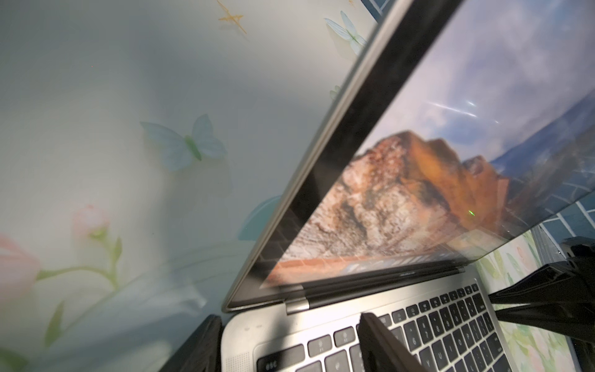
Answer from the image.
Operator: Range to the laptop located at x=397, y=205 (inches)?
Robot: 3.2
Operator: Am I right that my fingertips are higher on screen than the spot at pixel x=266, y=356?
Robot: yes
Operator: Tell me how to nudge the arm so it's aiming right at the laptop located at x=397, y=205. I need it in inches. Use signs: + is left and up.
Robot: (-1.7, 1.9)
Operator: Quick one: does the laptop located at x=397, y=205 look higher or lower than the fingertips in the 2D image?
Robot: higher
